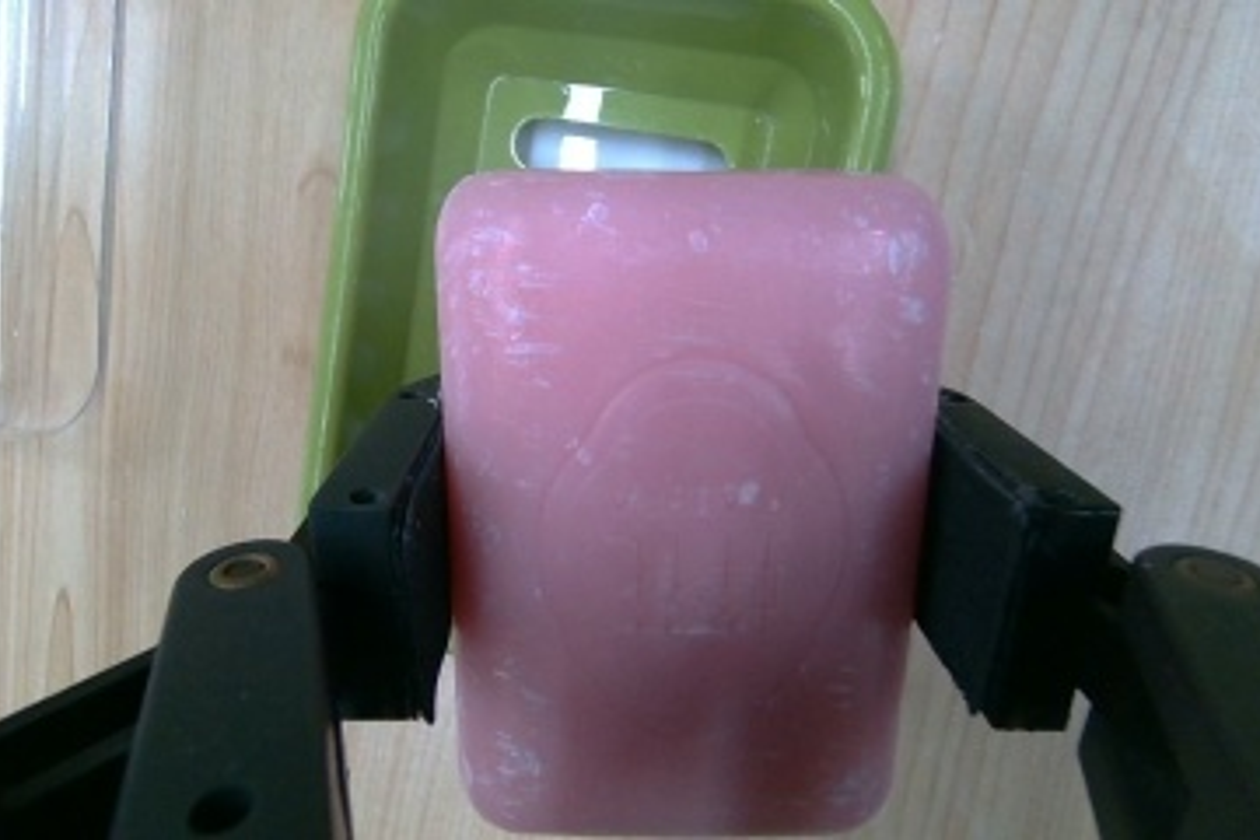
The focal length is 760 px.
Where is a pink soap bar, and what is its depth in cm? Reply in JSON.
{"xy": [694, 316], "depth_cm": 6.6}
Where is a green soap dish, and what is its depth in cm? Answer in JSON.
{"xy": [498, 82], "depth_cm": 15.3}
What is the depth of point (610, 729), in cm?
7.5
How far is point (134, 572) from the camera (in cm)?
19.4
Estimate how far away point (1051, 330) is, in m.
0.151
